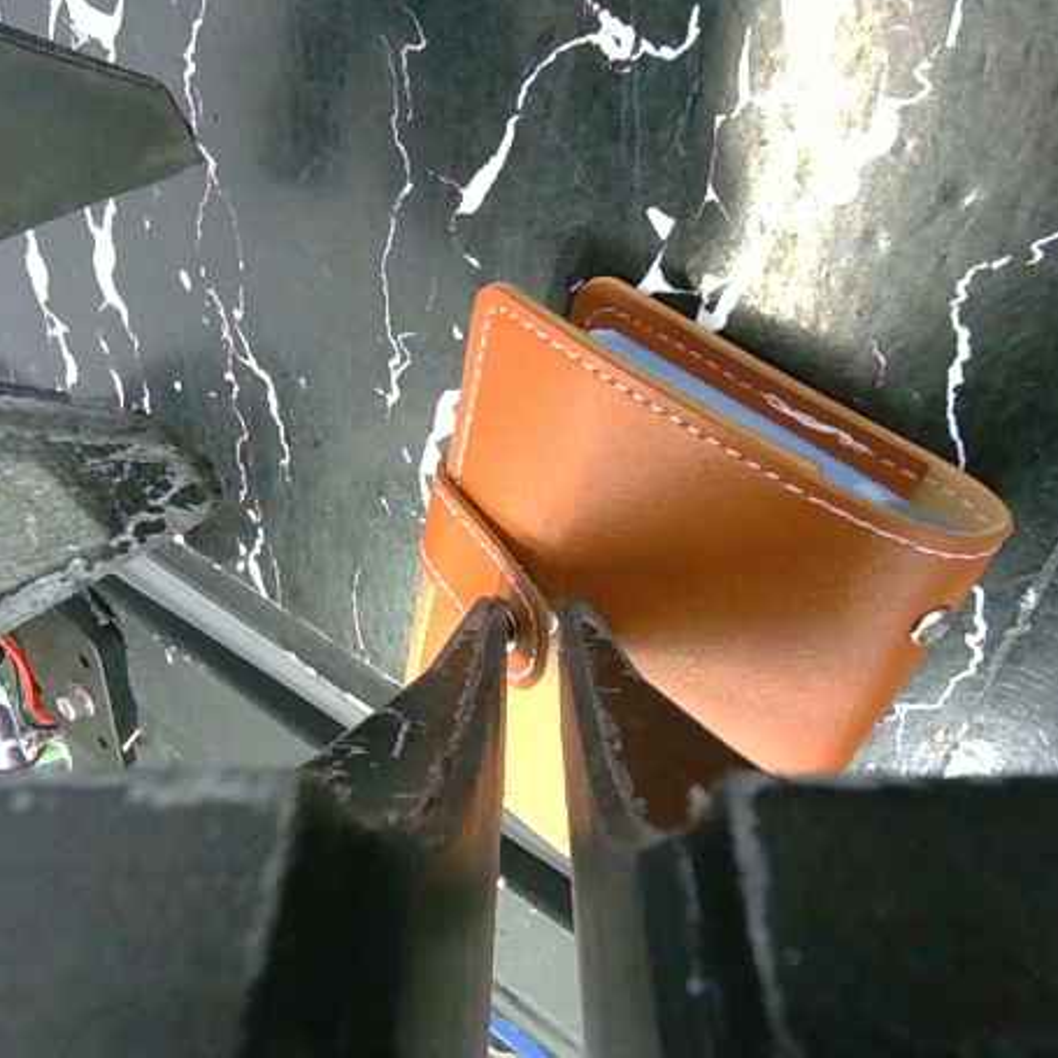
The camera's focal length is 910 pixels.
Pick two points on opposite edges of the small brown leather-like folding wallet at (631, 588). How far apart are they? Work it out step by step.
Actual size ~ 7.9 cm
Edges: (436, 480), (873, 723)
Size in pixels = sqrt((873 - 436)**2 + (723 - 480)**2) = 500 px
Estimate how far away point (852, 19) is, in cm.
10.8
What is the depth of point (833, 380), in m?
0.128
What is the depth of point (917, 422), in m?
0.124
